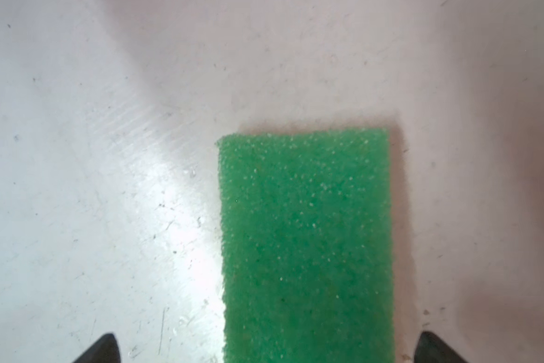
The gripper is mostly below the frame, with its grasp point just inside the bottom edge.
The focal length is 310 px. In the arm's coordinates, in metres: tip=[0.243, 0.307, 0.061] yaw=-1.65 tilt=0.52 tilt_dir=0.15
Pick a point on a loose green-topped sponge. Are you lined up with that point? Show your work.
Loose green-topped sponge: pixel (310, 280)
Where the gripper would land: (280, 297)
Error right in the image ~ 0.013 m
Error up in the image ~ 0.008 m
Image right, in the arm's axes = (cos(yaw), sin(yaw)) = (cos(-1.65), sin(-1.65)) = (-0.079, -0.997)
Image up, in the arm's axes = (-sin(yaw), cos(yaw)) = (0.997, -0.079)
Move = error right * image right + error up * image up = 0.013 * (-0.079, -0.997) + 0.008 * (0.997, -0.079) = (0.007, -0.014) m
Goal = tip + move = (0.243, 0.307) + (0.007, -0.014) = (0.250, 0.293) m
Distance to move = sqrt(0.007**2 + (-0.014)**2) = 0.016 m
Lined up (within 0.02 m)? 0.016 < 0.02, so yes
